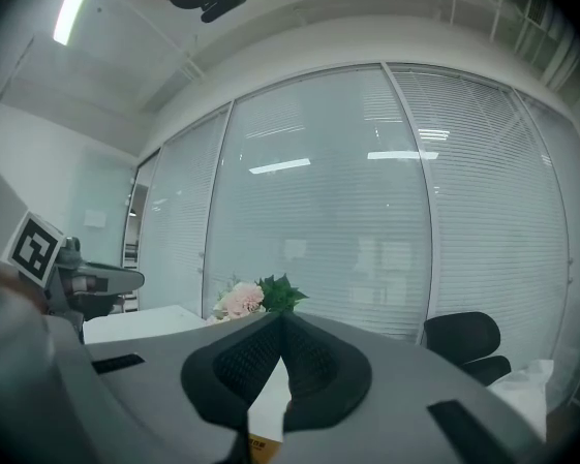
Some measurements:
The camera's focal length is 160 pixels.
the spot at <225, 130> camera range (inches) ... 36
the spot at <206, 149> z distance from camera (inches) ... 38
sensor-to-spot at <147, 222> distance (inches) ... 46
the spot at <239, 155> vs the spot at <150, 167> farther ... spot at <150, 167>
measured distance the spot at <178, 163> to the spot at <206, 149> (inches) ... 14
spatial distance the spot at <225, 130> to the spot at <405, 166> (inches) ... 42
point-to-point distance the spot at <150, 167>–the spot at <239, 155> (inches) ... 66
